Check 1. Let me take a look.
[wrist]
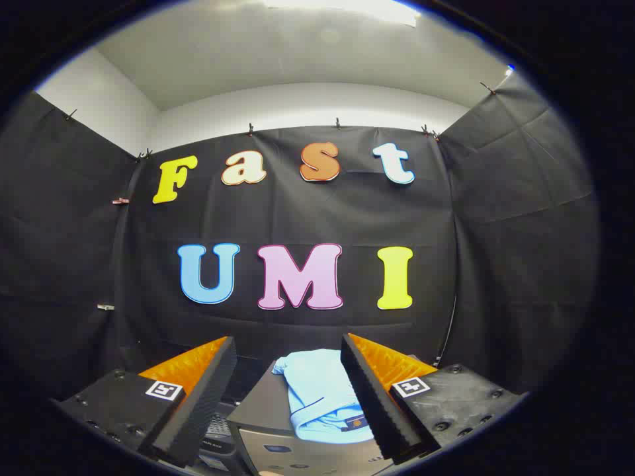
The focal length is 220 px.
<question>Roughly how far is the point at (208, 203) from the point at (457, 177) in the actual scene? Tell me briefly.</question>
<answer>Around 133.3 centimetres, point to point.</answer>
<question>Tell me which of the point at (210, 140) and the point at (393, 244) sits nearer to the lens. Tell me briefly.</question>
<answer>The point at (393, 244) is closer.</answer>
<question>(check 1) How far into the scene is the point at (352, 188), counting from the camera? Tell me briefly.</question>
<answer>I'd estimate 98.2 centimetres.</answer>
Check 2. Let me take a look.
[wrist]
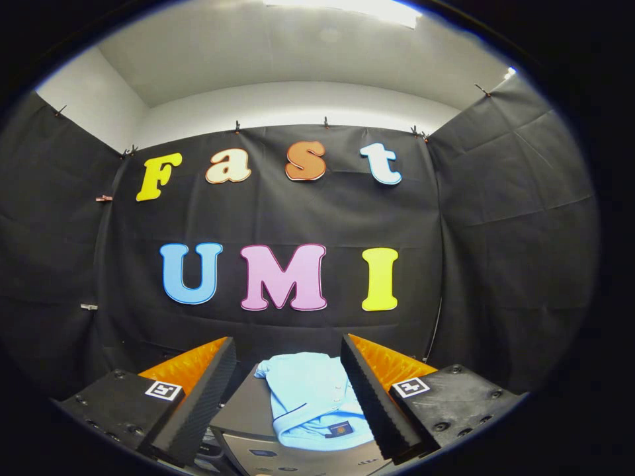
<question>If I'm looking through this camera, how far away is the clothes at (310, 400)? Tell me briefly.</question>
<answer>It's roughly 26.7 centimetres from the lens.</answer>
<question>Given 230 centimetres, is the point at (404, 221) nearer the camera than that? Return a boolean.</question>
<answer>True</answer>
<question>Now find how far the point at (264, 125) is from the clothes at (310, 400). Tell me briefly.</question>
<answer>Just about 148.8 centimetres.</answer>
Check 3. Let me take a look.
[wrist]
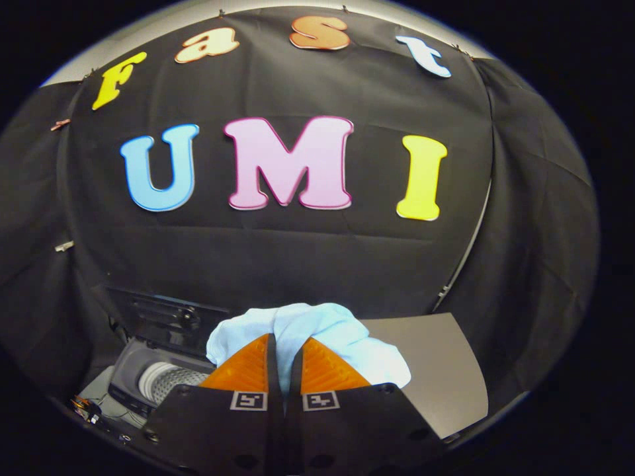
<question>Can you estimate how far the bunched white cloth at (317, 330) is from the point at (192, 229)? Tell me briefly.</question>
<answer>Just about 62.7 centimetres.</answer>
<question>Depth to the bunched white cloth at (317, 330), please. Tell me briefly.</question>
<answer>Approximately 13.8 centimetres.</answer>
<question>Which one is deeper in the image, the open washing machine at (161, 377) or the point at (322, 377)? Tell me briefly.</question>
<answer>the open washing machine at (161, 377)</answer>
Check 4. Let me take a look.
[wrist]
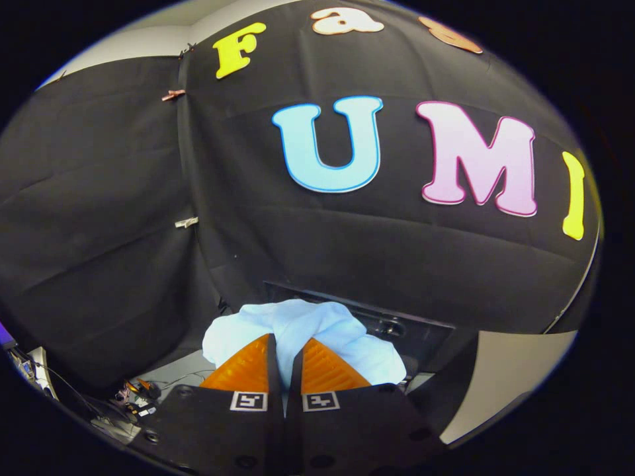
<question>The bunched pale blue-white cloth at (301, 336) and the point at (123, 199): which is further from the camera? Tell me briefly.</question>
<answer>That would be the point at (123, 199).</answer>
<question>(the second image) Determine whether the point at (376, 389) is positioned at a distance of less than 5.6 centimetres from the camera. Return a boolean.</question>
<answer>False</answer>
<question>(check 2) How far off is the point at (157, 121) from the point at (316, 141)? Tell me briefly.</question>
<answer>I'd say 148.7 centimetres.</answer>
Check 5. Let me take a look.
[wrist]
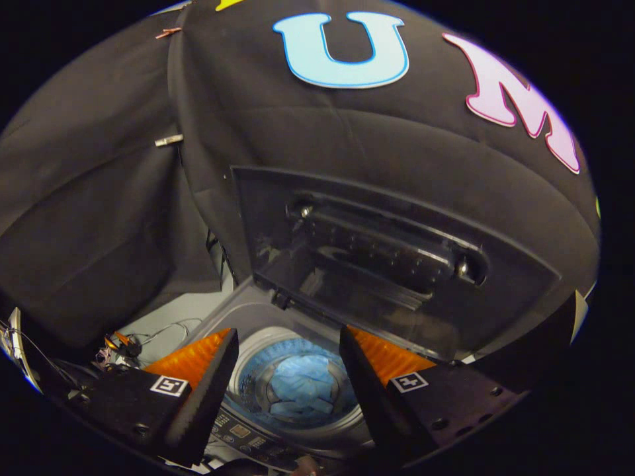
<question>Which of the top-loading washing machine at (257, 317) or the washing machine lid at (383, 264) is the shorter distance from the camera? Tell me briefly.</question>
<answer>The washing machine lid sits closer.</answer>
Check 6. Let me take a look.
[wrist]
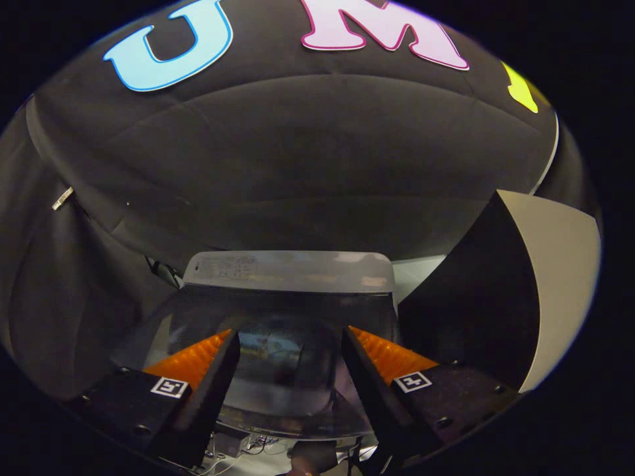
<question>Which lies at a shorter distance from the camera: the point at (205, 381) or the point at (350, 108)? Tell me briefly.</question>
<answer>That's the point at (205, 381).</answer>
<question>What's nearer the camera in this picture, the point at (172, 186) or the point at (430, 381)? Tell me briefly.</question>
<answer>The nearer one is the point at (430, 381).</answer>
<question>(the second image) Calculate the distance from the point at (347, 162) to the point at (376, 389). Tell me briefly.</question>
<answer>About 108.6 centimetres, straight-line.</answer>
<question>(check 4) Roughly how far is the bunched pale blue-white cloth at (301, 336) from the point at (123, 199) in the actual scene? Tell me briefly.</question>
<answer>Best guess: 86.4 centimetres.</answer>
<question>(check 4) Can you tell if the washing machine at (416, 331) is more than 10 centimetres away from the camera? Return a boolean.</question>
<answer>True</answer>
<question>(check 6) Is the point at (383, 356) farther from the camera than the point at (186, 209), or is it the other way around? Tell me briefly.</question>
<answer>The farther one is the point at (186, 209).</answer>
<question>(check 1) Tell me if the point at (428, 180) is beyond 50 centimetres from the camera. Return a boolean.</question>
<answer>True</answer>
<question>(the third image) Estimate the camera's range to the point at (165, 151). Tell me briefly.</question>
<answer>The depth is 49.8 centimetres.</answer>
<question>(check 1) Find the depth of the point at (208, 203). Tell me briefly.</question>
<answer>The depth is 95.9 centimetres.</answer>
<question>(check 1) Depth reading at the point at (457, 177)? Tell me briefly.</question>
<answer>Depth: 98.1 centimetres.</answer>
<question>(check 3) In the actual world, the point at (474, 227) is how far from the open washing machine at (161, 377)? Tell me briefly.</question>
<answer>Approximately 121.2 centimetres.</answer>
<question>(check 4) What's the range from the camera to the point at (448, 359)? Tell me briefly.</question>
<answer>Estimated at 63.0 centimetres.</answer>
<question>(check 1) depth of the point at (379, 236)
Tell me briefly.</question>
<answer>It's 91.7 centimetres away.</answer>
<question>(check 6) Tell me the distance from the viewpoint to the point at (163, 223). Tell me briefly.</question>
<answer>It's roughly 64.4 centimetres from the lens.</answer>
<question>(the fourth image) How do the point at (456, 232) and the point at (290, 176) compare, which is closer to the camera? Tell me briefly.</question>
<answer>The nearer one is the point at (456, 232).</answer>
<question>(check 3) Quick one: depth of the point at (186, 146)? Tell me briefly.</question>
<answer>The camera is 50.3 centimetres from the point at (186, 146).</answer>
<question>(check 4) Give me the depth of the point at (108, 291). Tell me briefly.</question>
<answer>It's about 52.2 centimetres away.</answer>
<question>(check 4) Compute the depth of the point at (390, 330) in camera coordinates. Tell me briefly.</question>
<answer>The point at (390, 330) sits about 31.5 centimetres away.</answer>
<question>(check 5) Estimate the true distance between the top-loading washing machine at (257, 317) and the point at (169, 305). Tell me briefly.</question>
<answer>92.1 centimetres</answer>
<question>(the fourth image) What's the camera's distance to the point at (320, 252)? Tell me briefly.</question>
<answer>It's 71.6 centimetres away.</answer>
